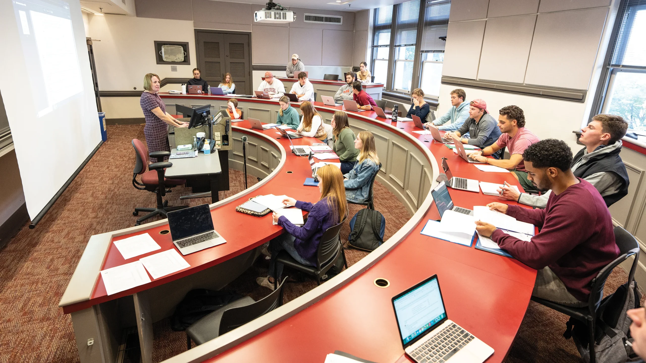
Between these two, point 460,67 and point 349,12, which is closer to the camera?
point 460,67

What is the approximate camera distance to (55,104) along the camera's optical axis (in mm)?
4488

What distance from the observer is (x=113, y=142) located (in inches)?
295

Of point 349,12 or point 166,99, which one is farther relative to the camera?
point 349,12

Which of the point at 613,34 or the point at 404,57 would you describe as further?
the point at 404,57

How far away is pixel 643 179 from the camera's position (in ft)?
10.6

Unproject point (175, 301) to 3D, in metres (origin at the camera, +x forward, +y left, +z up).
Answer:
(2.42, 1.02, -0.83)

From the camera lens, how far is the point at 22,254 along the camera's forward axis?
11.0ft

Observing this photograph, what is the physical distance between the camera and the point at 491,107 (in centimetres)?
609

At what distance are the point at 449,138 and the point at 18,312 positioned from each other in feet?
15.1

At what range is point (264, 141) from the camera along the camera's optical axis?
203 inches

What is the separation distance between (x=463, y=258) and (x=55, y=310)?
2.91 meters

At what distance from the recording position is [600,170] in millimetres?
2469

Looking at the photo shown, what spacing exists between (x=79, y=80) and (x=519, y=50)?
23.2 feet

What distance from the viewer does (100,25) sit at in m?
8.55

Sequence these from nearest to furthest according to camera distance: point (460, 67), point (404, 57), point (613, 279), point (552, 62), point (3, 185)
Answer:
point (613, 279) → point (3, 185) → point (552, 62) → point (460, 67) → point (404, 57)

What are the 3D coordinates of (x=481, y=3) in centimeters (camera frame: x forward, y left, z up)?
(616, -279, 314)

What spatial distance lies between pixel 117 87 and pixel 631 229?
10441 millimetres

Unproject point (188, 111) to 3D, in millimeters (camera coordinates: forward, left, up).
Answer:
(5320, 2051, 1065)

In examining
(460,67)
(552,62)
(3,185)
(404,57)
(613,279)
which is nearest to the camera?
(613,279)

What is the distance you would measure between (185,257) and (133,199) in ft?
10.4

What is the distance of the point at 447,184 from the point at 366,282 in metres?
1.57

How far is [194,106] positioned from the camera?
24.0ft
